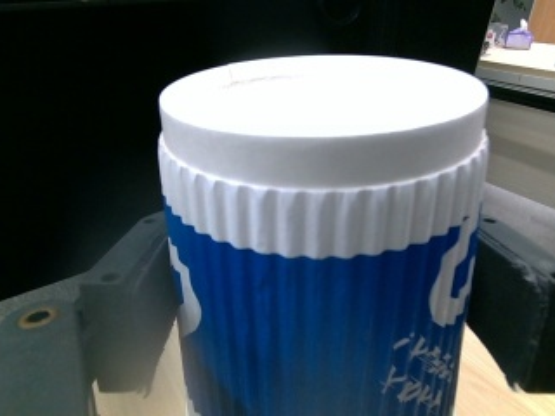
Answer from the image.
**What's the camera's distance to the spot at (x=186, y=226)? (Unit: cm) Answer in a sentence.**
The spot at (x=186, y=226) has a depth from the camera of 6.5 cm.

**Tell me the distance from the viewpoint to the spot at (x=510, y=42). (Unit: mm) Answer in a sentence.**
The camera is separated from the spot at (x=510, y=42) by 1666 mm.

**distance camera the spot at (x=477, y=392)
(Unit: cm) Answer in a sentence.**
From the viewpoint of this photo, the spot at (x=477, y=392) is 41.0 cm away.

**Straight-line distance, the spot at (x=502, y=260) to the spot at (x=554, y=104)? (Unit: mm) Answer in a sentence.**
The distance of the spot at (x=502, y=260) from the spot at (x=554, y=104) is about 1218 mm.

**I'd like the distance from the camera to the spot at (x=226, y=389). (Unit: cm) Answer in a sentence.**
The estimated depth of the spot at (x=226, y=389) from the camera is 7.1 cm.

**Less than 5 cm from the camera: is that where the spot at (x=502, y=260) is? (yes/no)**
No

